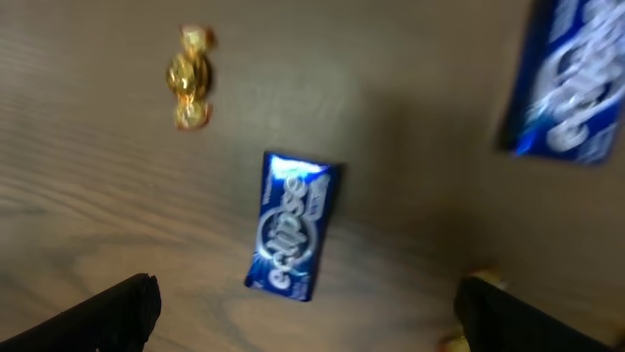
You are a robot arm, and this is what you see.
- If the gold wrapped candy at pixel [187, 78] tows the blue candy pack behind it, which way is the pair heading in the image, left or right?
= left
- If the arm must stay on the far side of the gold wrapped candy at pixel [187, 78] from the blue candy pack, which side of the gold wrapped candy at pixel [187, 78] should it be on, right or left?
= left
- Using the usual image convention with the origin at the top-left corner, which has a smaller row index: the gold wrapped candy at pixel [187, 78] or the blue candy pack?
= the gold wrapped candy
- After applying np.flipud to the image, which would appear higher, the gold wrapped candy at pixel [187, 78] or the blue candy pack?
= the blue candy pack
